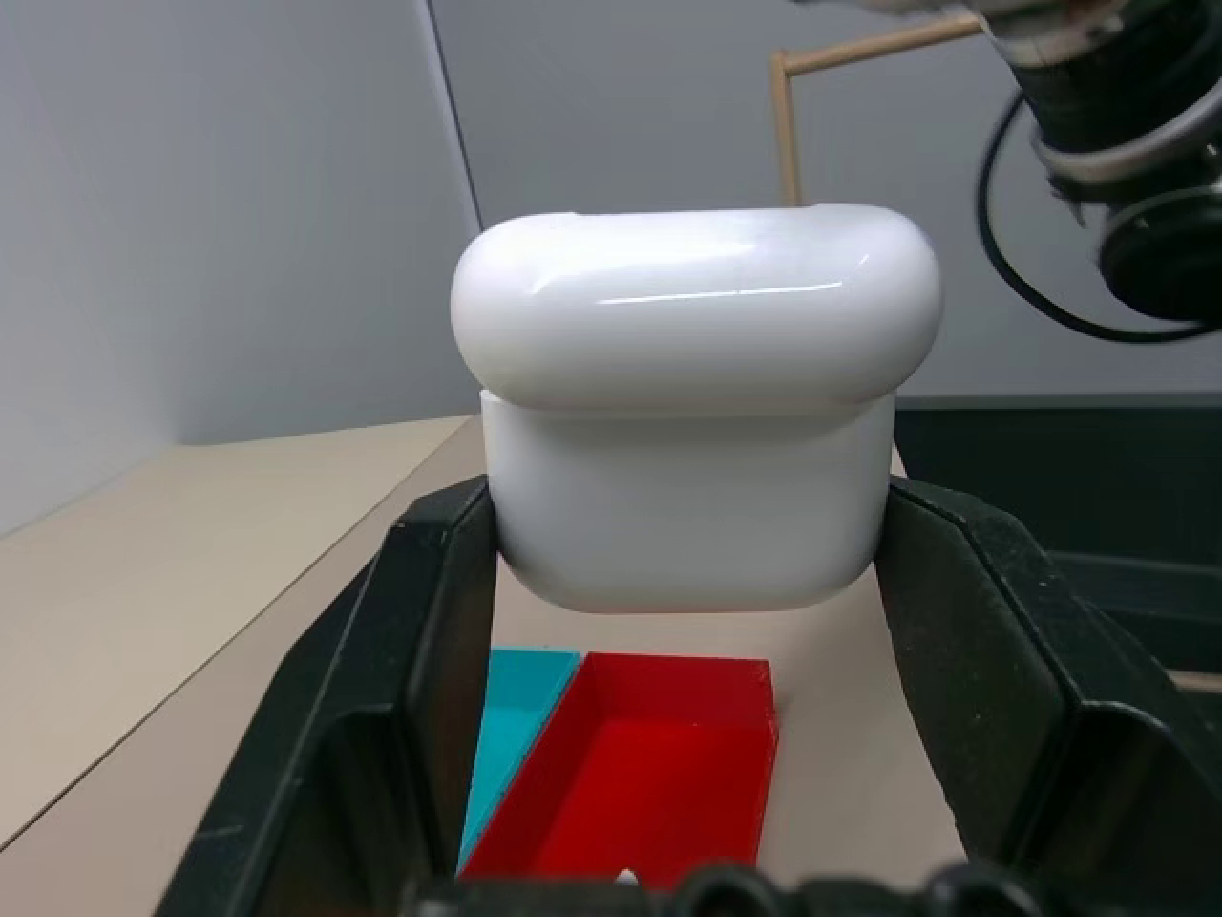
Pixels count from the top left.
Is the white case at x=699, y=411's width bigger than 3 cm? Write 1 for yes and 0 for no.
1

How far does the camera sit from the white case at x=699, y=411? Report lengths in centimetres. Just the number.
7.8

